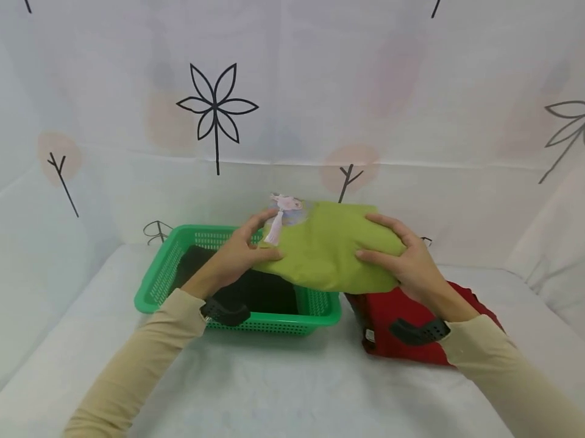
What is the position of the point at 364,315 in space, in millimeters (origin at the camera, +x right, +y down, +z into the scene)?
(133, 202, 563)

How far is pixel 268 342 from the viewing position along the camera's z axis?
52.6cm

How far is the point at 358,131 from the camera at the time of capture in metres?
0.521

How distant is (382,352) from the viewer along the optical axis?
50.9 cm

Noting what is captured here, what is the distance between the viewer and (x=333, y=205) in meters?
0.502

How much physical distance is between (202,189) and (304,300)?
1.117 ft

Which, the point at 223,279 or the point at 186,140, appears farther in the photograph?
the point at 186,140

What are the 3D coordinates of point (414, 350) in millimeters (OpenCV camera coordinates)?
(202, 245, 514)

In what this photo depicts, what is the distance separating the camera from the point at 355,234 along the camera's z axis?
44.9 centimetres

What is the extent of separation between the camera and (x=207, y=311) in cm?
36.6

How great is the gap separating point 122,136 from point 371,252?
0.506 metres

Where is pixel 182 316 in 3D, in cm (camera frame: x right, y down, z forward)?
(-13.5, 13.4, 33.9)

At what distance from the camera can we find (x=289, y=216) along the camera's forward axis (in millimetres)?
478

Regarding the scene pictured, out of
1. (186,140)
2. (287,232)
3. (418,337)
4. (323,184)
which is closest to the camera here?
(418,337)

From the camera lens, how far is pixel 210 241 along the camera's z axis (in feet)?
2.221

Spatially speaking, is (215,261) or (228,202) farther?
(228,202)

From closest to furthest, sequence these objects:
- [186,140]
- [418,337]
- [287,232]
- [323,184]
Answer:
[418,337]
[287,232]
[186,140]
[323,184]

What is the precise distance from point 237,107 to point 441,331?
46.9cm

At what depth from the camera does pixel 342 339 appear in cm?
55.0

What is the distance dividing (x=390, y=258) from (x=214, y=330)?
353 millimetres

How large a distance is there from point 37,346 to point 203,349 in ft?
0.981

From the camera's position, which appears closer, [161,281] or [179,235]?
[161,281]

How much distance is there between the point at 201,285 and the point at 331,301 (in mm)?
232
